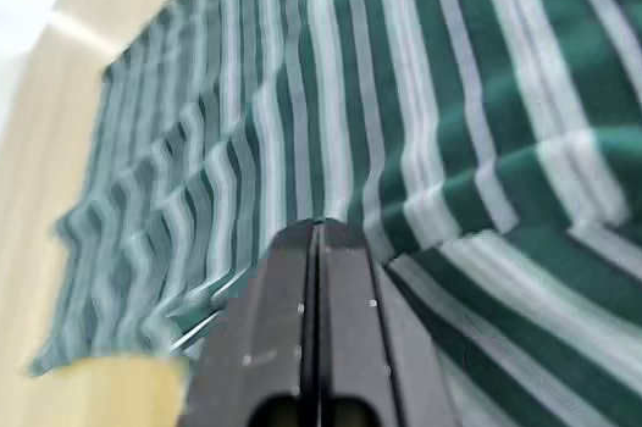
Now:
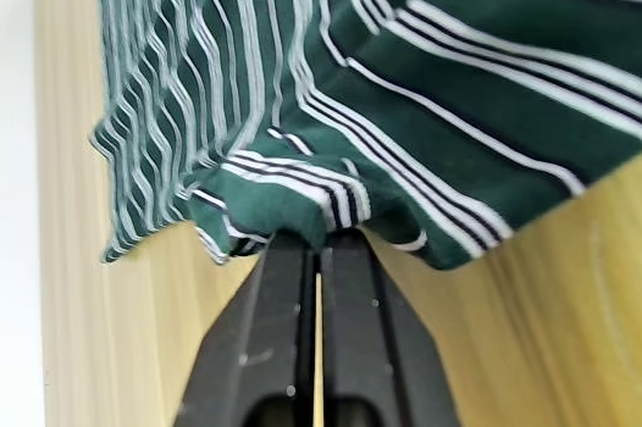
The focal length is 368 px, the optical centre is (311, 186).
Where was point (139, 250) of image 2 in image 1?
[76, 370]
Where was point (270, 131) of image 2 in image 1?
hidden
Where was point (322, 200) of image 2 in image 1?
out of view
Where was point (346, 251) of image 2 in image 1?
on the gripper
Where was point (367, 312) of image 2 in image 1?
on the gripper
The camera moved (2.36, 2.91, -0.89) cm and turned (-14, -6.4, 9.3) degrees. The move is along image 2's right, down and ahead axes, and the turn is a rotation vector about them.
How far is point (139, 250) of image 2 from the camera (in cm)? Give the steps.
Match in image 1: (76, 370)
Lens distortion: small
With the camera's turn undone = (76, 370) rotated by (14, 6.4, -9.3) degrees = (169, 288)
Shift in y = 288 - 250 = 38 px
Pixels from centre = 288 - 186 = 102 px
Depth = (focal length * move down - pixels from centre * move ahead) / shift = (368 * 2.91 - 102 * (-0.89)) / 38 = (1070.88 - (-90.78)) / 38 = 1161.66 / 38 = 30.6 cm
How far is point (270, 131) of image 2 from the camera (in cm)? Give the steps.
Match in image 1: hidden, so can't triangulate
Depth by eye: about 14.0 cm
